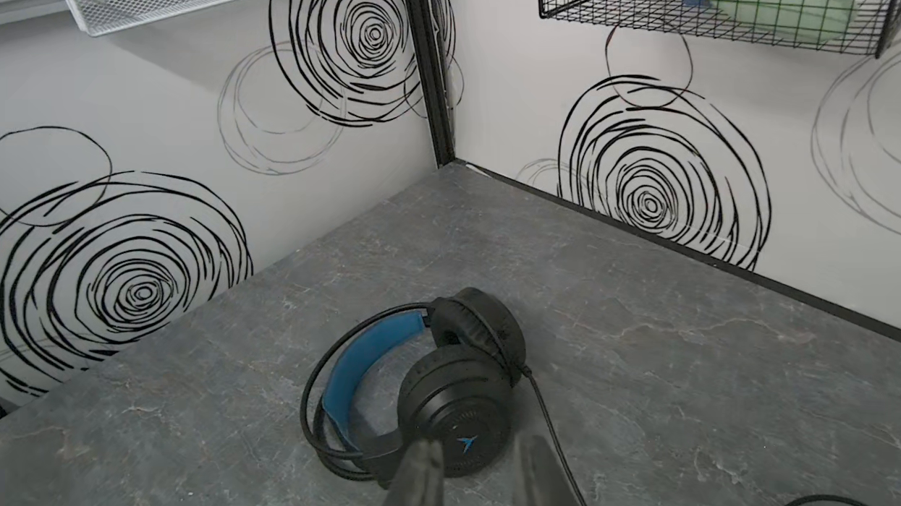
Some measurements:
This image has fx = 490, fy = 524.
The approach depth from the fingertips to the black headphones seen at column 455, row 389 is about 21 cm.
The black headphones seen at column 455, row 389 are positioned to the gripper's left.
Ignoring sideways offset, the ear cup seen at column 470, row 316 is ahead of the fingertips along the gripper's axis by 29 cm.
